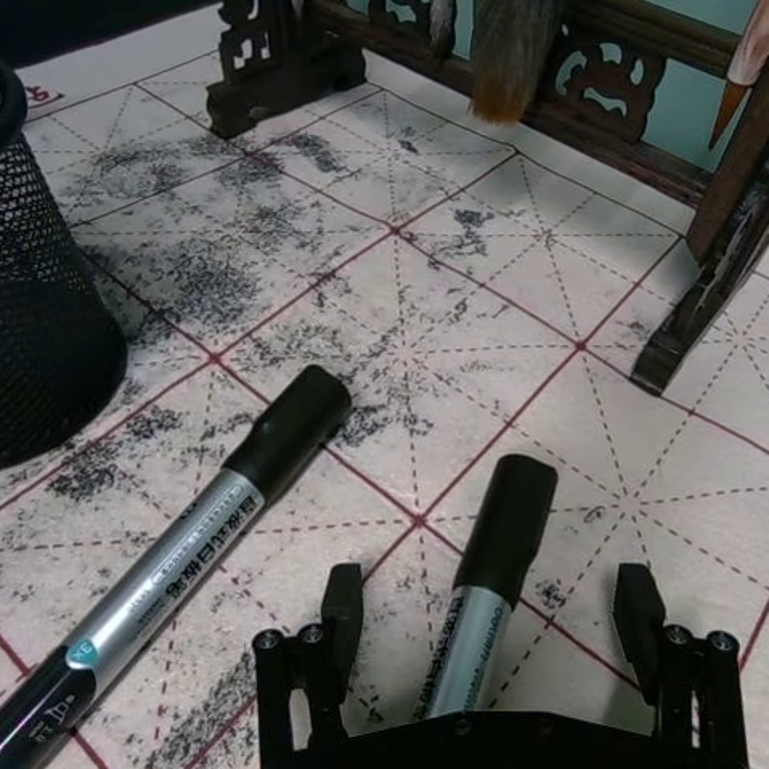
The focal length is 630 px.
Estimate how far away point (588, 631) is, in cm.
18.5
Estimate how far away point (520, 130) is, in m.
0.360
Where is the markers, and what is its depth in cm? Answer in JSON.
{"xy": [191, 545], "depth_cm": 17.6}
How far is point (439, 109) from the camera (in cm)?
36.8
